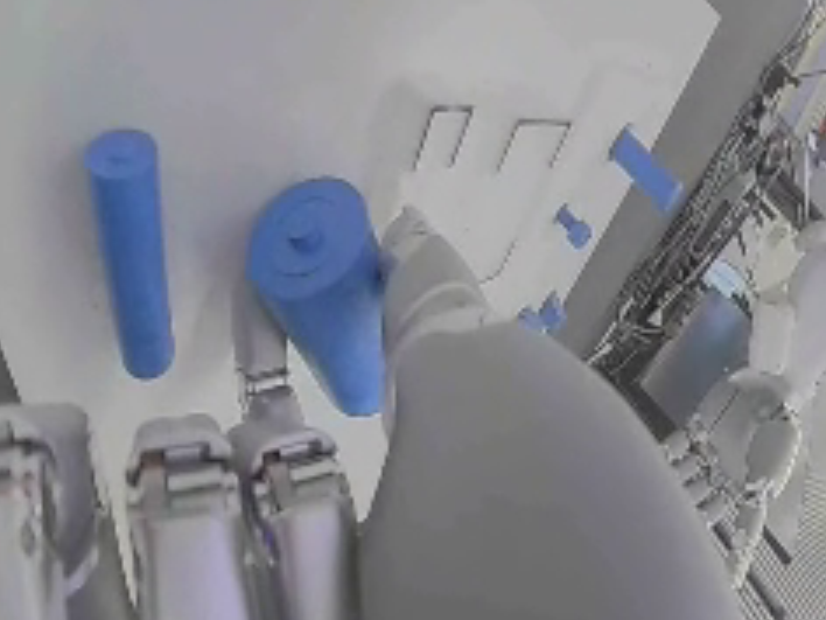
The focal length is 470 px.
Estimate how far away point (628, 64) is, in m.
0.205
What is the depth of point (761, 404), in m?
0.318
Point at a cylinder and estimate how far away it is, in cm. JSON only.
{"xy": [120, 162], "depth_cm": 7.7}
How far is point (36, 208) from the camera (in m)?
0.077
